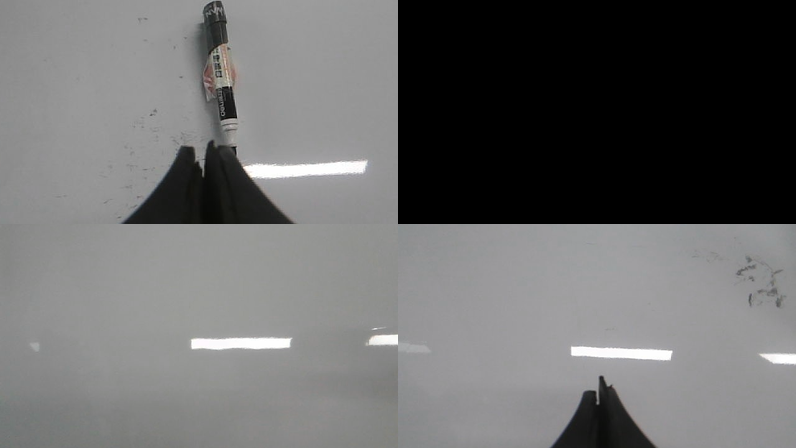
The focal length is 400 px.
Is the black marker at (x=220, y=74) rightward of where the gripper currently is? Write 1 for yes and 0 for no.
1
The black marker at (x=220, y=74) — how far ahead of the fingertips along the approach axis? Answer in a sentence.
Along the gripper's pointing direction, the black marker at (x=220, y=74) lies ahead of the fingertips by 0.222 m.
